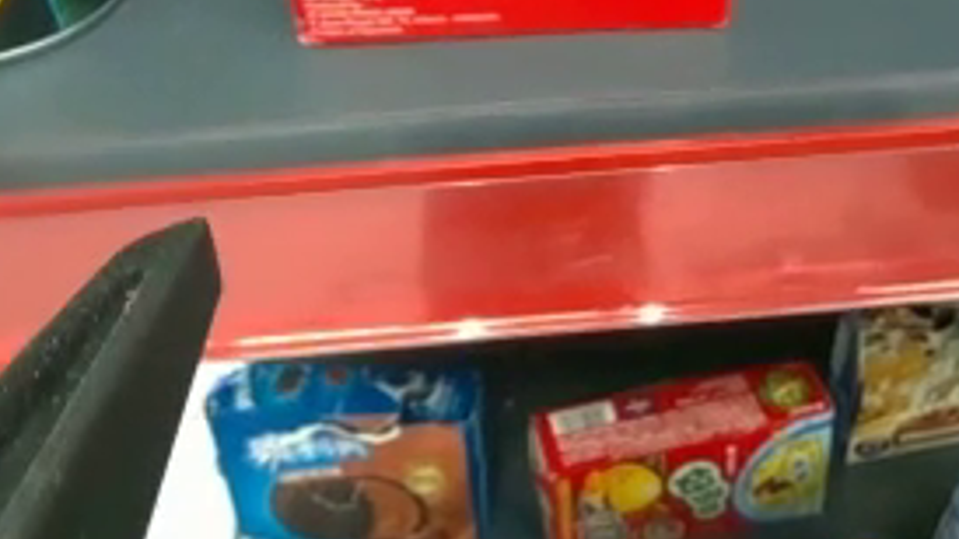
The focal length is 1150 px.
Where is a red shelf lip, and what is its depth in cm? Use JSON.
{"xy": [596, 236], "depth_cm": 24.0}
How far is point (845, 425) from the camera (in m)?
0.628
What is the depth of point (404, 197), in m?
0.234
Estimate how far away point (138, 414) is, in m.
0.106
